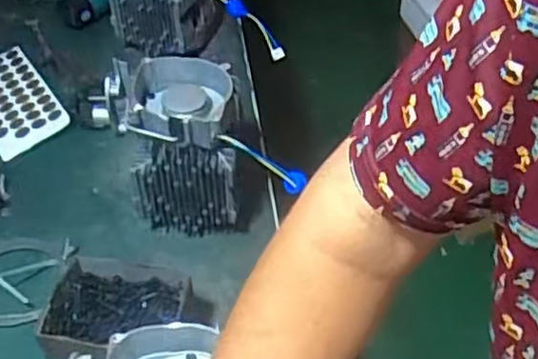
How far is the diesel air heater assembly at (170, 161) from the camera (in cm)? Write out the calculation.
Edge pixels: (163, 55), (163, 231)
Real size: about 21.7 cm
Size in the image = 231 - 55 = 176 px
Focal length: about 680 px
Depth = focal length * real size / size in the image = 680 * 21.7 / 176 = 83.8 cm
